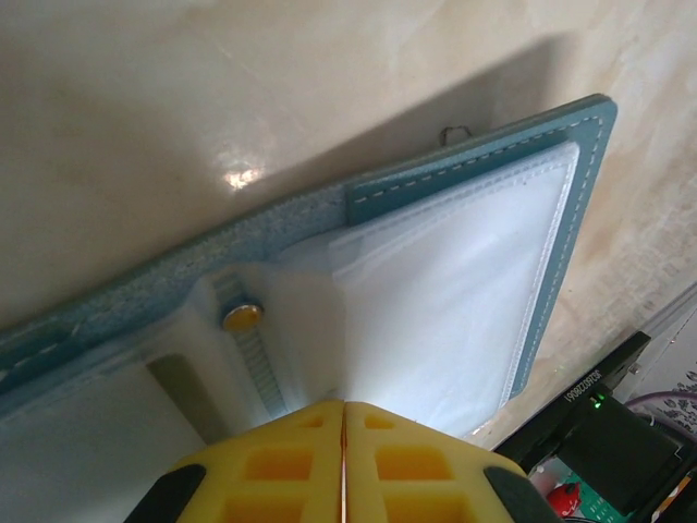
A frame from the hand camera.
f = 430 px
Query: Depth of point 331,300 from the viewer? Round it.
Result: 7 centimetres
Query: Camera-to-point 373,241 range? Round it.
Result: 7 centimetres
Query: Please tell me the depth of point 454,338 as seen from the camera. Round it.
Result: 10 centimetres
